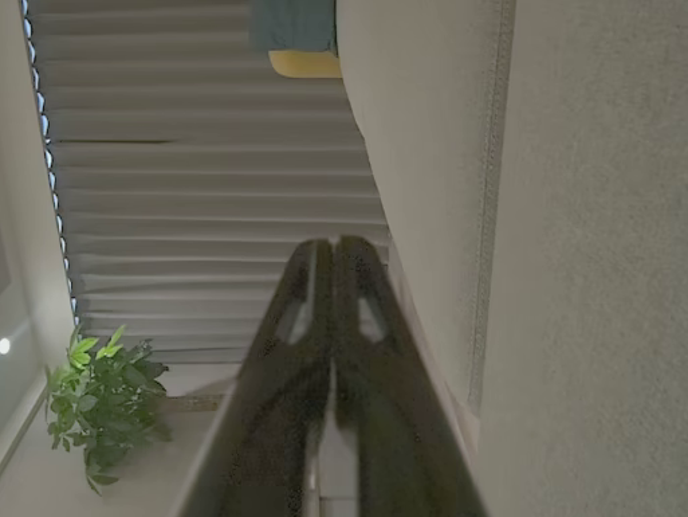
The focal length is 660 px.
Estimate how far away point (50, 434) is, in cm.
376.8
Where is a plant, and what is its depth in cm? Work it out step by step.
Position in the image: (103, 390)
Edges: (53, 412), (159, 408)
Size in the image = sqrt((159 - 53)^2 + (412 - 408)^2) = 106 px
Real size ≈ 56.4 cm
Distance = focal length * real size / size in the image = 660 * 56.4 / 106 = 351.2 cm
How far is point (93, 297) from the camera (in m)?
4.253
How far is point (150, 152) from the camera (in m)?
3.930
